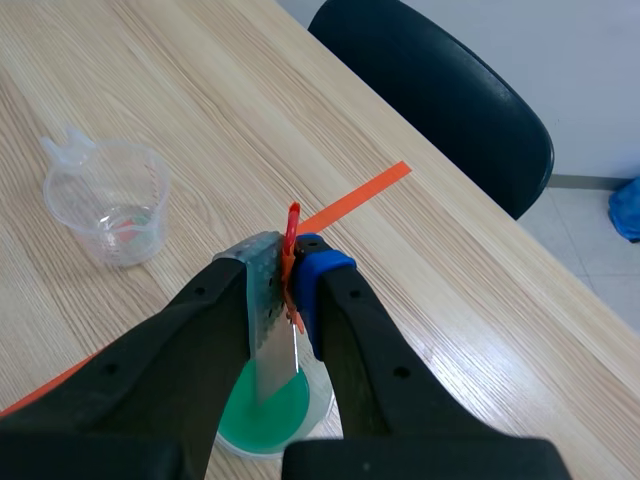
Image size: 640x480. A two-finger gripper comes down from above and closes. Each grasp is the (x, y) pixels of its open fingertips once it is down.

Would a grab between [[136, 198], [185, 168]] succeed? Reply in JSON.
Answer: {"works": true}

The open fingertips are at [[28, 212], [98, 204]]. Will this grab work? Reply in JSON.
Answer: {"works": true}

